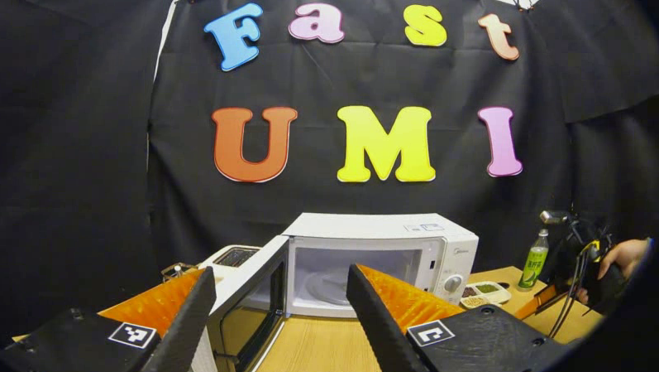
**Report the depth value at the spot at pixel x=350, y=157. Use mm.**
872 mm

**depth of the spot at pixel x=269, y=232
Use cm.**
87 cm

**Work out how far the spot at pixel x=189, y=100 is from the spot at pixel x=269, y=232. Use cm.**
63 cm

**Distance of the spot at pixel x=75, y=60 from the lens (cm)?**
45 cm

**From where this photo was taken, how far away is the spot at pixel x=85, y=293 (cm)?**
54 cm

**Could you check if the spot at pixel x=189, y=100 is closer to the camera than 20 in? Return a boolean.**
False

